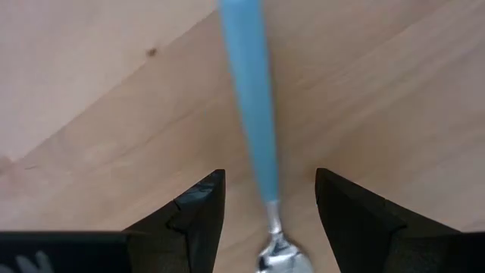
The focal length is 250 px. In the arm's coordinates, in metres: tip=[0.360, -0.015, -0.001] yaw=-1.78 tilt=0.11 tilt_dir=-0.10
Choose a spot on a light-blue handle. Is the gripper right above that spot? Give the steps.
Light-blue handle: at (241, 11)
Where the gripper would land: (266, 179)
Gap right in the image ≈ -0.011 m
Gap up in the image ≈ 0.069 m
Image right, in the arm's axes = (cos(yaw), sin(yaw)) = (cos(-1.78), sin(-1.78)) = (-0.208, -0.978)
Image up, in the arm's axes = (-sin(yaw), cos(yaw)) = (0.978, -0.208)
Move = gap right × image right + gap up × image up = -0.011 × (-0.208, -0.978) + 0.069 × (0.978, -0.208) = (0.070, -0.004) m
New position = tip + move = (0.360, -0.015) + (0.070, -0.004) = (0.430, -0.019) m
Length of the move = √(0.070² + (-0.004)²) = 0.070 m
Lined up (within 0.02 m)? 0.070 ≥ 0.02, so no
